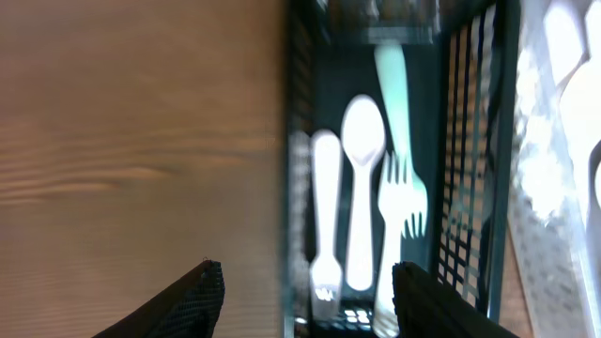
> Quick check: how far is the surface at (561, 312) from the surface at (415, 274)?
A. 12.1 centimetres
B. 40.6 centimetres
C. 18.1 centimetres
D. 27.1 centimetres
D
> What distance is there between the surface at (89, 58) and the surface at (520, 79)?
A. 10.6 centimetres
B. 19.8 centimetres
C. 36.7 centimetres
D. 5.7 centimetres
C
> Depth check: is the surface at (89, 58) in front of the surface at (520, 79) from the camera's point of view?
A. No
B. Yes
A
